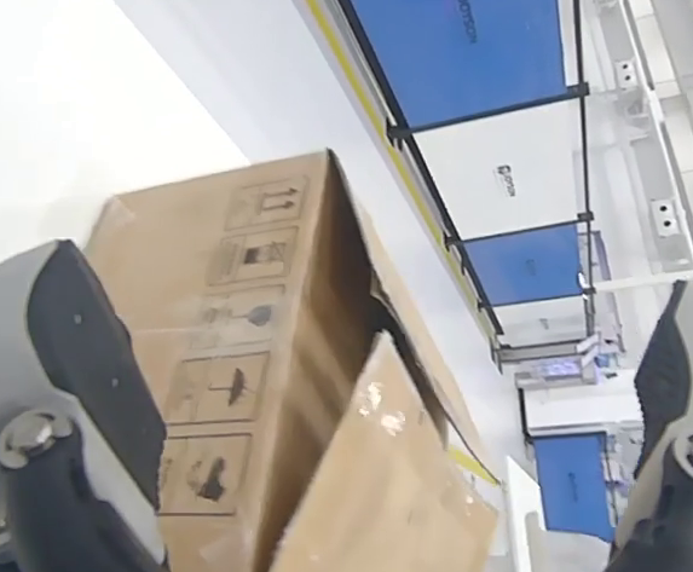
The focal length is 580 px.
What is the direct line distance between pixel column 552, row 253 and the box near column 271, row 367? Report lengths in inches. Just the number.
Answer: 187.8
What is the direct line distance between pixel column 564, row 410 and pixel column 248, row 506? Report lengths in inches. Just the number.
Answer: 319.3
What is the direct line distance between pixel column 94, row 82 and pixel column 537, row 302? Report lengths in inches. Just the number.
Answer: 223.4
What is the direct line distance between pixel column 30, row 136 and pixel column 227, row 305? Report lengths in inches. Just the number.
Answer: 6.6
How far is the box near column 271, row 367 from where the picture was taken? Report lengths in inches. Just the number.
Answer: 10.4
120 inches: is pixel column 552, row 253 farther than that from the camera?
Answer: Yep.
